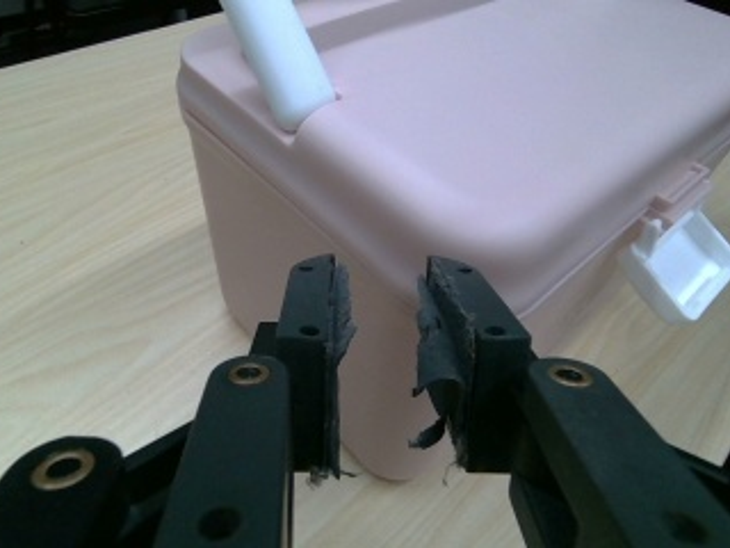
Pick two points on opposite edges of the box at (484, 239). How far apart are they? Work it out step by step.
Real size ~ 20.4 cm
Edge pixels: (213, 239), (722, 239)
Size in the image = 722 - 213 = 509 px
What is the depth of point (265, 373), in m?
0.070
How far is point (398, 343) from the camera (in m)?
0.139
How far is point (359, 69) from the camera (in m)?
0.155
